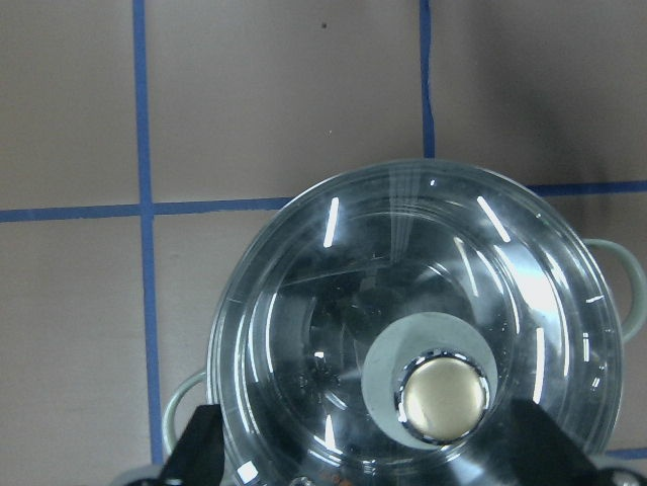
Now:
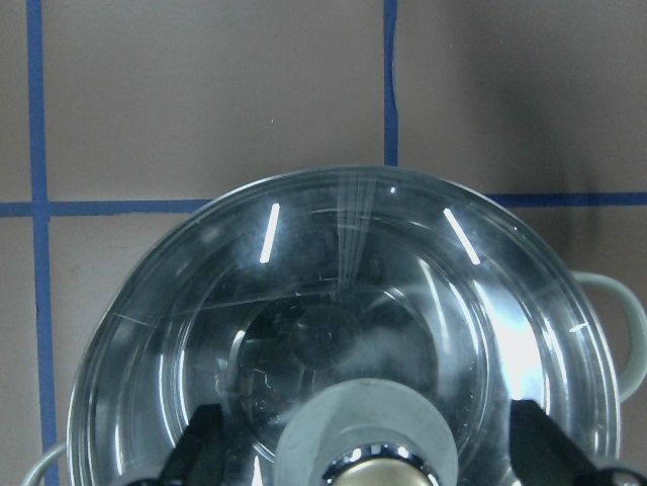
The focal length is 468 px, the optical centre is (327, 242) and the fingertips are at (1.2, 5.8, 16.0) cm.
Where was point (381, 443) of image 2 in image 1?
[442, 349]
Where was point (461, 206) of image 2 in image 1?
[491, 187]
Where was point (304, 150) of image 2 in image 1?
[357, 155]
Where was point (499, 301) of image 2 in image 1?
[521, 262]
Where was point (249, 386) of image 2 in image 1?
[318, 349]
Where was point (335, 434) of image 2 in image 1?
[406, 350]
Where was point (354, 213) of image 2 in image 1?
[403, 200]
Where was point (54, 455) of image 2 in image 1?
[186, 387]
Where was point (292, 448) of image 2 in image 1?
[375, 362]
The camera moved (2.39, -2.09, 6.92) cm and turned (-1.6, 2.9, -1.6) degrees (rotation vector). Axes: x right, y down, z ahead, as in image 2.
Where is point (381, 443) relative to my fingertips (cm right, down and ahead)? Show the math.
In image 1: (442, 349)
Lens distortion: small
Without the rotation = (442, 349) rotated by (1.6, -2.9, 1.6) degrees = (414, 337)
Shift in y = 337 - 443 = -106 px
Pixels from centre = 337 - 242 = 95 px
Depth = (focal length * move down - pixels from centre * move ahead) / shift = (468 * (-2.09) - 95 * 6.92) / (-106) = (-978.12 - 657.4) / (-106) = -1635.52 / (-106) = 15.4 cm
Right of the camera = (x - centre x) * depth / focal length = (381 - 327) * 15.4 / 468 = 1.8 cm
Down from the camera = (y - centre y) * depth / focal length = (443 - 242) * 15.4 / 468 = 6.6 cm
From the fingertips = (right, down, depth) - fingertips = (1.8, 6.6, 15.4) - (1.2, 5.8, 16.0) = (0.6, 0.8, -0.6) cm
If I closed now, would that point be between the fingertips? yes
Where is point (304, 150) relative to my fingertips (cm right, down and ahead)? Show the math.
In image 1: (357, 155)
Lens distortion: small
Without the rotation = (357, 155) rotated by (1.6, -2.9, 1.6) degrees = (336, 142)
Shift in x = 336 - 304 = 32 px
Pixels from centre = 336 - 327 = 9 px
Depth = (focal length * move right - pixels from centre * move ahead) / shift = (468 * 2.39 - 9 * 6.92) / 32 = (1118.52 - 62.28) / 32 = 1056.24 / 32 = 33.0 cm
Right of the camera = (x - centre x) * depth / focal length = (304 - 327) * 33.0 / 468 = -1.6 cm
Down from the camera = (y - centre y) * depth / focal length = (150 - 242) * 33.0 / 468 = -6.5 cm
From the fingertips = (right, down, depth) - fingertips = (-1.6, -6.5, 33.0) - (1.2, 5.8, 16.0) = (-2.8, -12.3, 17.0) cm
If I closed now, would that point be between the fingertips? no
